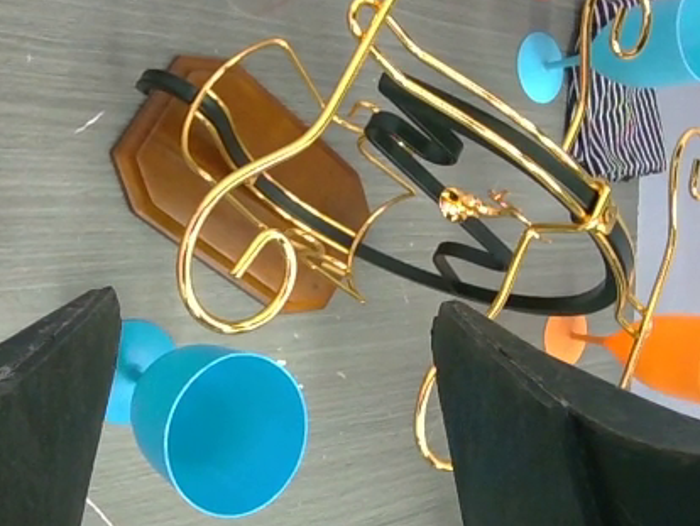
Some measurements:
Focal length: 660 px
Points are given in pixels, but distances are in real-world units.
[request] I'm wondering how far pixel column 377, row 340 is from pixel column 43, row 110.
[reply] 13 inches
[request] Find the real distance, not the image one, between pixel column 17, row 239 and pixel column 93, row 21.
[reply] 6 inches
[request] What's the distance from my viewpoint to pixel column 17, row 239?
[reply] 16 inches
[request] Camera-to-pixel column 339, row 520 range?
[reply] 23 inches
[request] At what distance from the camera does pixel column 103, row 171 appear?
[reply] 18 inches
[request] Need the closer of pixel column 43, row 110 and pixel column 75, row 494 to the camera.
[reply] pixel column 75, row 494
